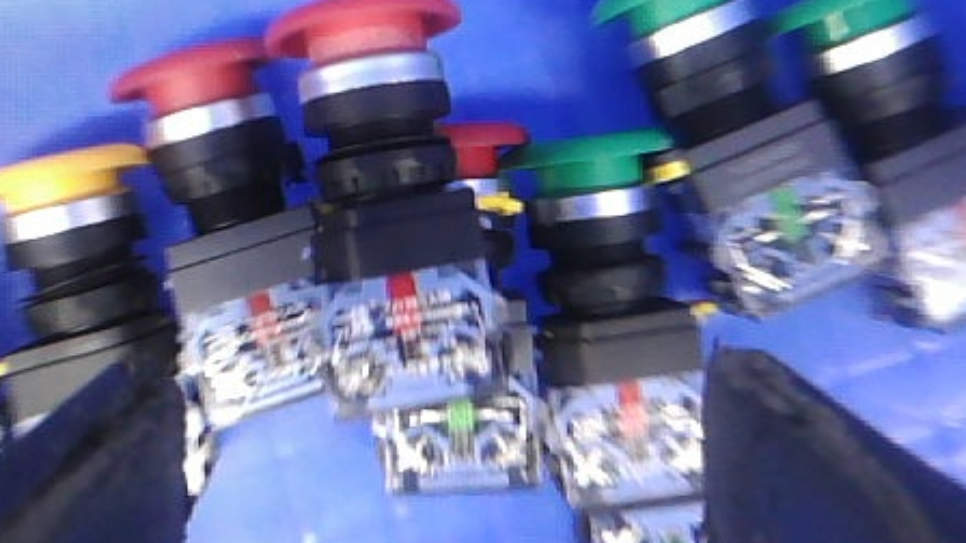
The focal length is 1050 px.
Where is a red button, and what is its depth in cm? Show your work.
Position in the image: (359, 24)
Edges: (265, 39), (457, 10)
Size in pixels = sqrt((457 - 265)^2 + (39 - 10)^2) = 194 px
True size ≈ 3.8 cm
Distance = focal length * true size / size in pixels = 1050 * 3.8 / 194 = 20.6 cm
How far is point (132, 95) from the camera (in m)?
0.223
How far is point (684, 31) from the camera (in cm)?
22.6
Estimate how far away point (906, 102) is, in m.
0.230
